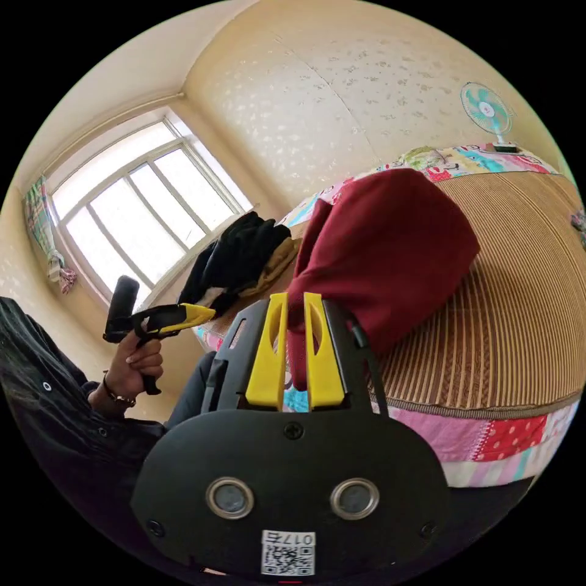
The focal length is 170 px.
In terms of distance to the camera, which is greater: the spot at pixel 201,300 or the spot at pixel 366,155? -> The spot at pixel 366,155.
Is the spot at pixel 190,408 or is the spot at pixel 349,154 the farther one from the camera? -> The spot at pixel 349,154.
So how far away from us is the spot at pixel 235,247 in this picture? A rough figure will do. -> 0.57 m.
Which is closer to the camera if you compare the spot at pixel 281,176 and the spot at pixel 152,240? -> The spot at pixel 152,240.
